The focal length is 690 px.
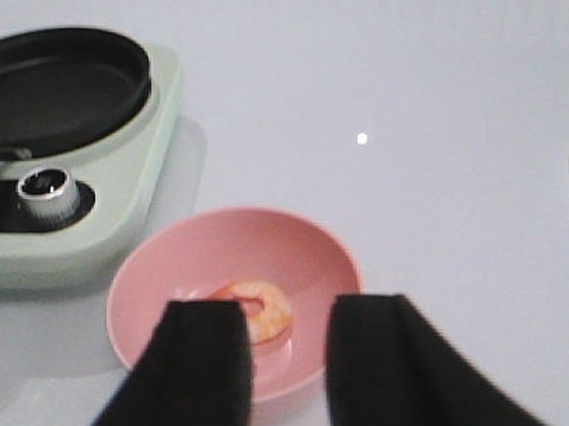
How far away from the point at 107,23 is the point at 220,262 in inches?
16.73

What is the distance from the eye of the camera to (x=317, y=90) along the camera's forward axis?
614mm

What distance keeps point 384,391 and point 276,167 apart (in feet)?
1.46

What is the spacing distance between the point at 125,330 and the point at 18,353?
0.10 metres

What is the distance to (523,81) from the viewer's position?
23.99 inches

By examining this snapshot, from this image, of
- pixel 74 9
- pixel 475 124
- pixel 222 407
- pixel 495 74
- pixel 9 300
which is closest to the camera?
pixel 222 407

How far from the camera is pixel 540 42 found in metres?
0.66

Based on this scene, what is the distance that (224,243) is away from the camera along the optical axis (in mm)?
412

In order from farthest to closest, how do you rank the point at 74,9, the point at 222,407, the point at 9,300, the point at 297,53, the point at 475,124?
the point at 74,9, the point at 297,53, the point at 475,124, the point at 9,300, the point at 222,407

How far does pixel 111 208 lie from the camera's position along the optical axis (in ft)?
1.37

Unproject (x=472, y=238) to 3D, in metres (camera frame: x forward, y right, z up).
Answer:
(0.469, 0.126, -0.017)

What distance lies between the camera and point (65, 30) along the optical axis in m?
0.56

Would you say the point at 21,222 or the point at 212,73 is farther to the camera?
the point at 212,73

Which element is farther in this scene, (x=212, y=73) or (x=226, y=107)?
(x=212, y=73)

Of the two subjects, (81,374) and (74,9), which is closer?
(81,374)

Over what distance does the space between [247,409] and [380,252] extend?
1.225 ft

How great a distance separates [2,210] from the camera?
0.42 metres

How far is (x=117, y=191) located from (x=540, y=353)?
26.6cm

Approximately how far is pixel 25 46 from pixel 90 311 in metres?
0.24

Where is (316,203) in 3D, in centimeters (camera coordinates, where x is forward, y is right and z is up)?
(50.0, 2.3, 0.7)

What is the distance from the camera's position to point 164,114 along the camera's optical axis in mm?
491

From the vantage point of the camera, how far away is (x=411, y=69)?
63.4cm

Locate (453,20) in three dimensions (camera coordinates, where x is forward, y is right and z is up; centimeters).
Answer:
(70.5, 17.5, 19.9)
